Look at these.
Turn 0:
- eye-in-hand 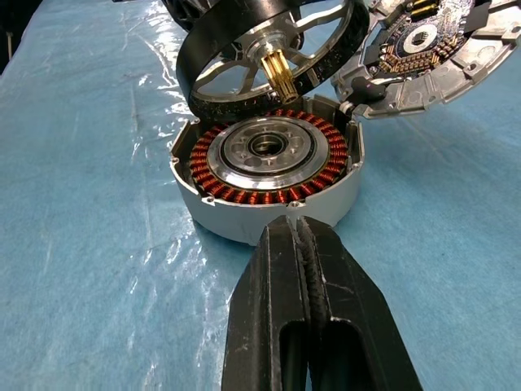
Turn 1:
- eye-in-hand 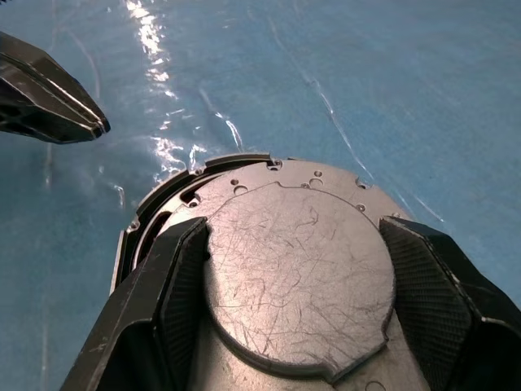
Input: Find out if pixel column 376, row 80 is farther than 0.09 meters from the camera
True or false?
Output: true
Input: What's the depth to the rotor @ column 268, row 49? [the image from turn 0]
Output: Measured from the camera, the rotor @ column 268, row 49 is 0.128 meters away.
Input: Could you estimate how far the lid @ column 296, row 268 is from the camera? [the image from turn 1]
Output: The lid @ column 296, row 268 is at a depth of 0.088 meters.
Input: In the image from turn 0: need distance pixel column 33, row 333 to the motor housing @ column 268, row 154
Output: A straight line from pixel column 33, row 333 to the motor housing @ column 268, row 154 would be 0.129 meters long.
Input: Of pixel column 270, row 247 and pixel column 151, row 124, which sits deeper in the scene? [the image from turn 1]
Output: From the camera's viewpoint, the farther of pixel column 270, row 247 and pixel column 151, row 124 is pixel column 151, row 124.
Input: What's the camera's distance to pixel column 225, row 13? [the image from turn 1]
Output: The camera is separated from pixel column 225, row 13 by 0.287 meters.
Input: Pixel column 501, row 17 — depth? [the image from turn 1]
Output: Pixel column 501, row 17 sits 0.246 meters from the camera.
